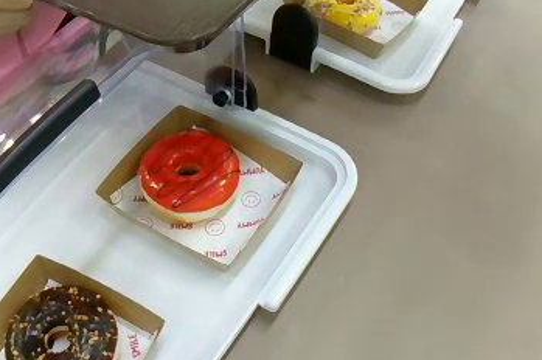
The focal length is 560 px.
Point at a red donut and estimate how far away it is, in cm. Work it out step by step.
Pixel: (190, 171)
Edge pixels: (144, 189), (238, 162)
Span in the image = sqrt((238 - 144)**2 + (189 - 162)**2) = 98 px
Real span ~ 8.7 cm
Depth = focal length * real span / span in the image = 560 * 8.7 / 98 = 49.7 cm
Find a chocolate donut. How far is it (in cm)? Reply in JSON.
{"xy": [72, 315], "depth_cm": 41.8}
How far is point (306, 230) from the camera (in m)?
0.48
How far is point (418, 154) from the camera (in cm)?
55.9
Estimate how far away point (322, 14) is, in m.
0.62
